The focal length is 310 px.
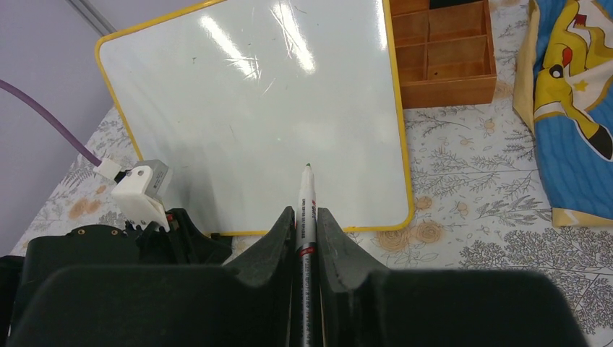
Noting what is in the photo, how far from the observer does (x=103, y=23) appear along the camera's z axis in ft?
2.628

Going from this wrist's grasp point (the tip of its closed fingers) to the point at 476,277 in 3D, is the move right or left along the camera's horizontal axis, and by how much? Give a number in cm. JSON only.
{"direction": "right", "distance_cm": 1.9}

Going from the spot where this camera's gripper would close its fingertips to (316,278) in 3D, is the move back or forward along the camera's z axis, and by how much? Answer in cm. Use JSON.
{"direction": "back", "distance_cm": 4.7}

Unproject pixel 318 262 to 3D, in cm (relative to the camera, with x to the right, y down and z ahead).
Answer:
(0.3, 2.9, 10.6)

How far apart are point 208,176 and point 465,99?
36.9cm

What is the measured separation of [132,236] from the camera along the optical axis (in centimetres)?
25.7

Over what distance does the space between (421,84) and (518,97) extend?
125mm

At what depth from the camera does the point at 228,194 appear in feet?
1.343

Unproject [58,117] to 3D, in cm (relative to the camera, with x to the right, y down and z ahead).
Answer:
(-59.2, -14.1, 72.8)

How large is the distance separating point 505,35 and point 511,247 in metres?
0.357

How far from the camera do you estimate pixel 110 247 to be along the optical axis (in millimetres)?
240

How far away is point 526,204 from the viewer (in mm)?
353

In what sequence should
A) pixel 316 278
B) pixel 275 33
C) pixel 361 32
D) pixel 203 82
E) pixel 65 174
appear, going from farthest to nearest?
pixel 65 174 > pixel 203 82 > pixel 275 33 > pixel 361 32 > pixel 316 278

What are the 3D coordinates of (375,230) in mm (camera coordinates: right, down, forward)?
(84, 68, 395)

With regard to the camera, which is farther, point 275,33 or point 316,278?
point 275,33

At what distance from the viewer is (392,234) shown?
38.6 cm

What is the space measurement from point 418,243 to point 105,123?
0.774 metres

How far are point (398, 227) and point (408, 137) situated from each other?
0.153 meters

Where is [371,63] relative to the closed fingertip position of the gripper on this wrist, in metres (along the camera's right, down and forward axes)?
(0.061, -0.128, 0.151)

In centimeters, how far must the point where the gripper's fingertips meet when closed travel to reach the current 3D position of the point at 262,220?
27.0

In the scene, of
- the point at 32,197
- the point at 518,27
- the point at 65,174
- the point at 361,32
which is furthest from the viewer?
the point at 65,174

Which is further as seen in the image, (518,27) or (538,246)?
(518,27)

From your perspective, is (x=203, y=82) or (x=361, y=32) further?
(x=203, y=82)

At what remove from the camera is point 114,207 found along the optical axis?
583 millimetres

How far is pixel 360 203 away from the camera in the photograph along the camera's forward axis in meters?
0.362

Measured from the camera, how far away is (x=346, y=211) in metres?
0.371

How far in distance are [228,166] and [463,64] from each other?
1.288 feet
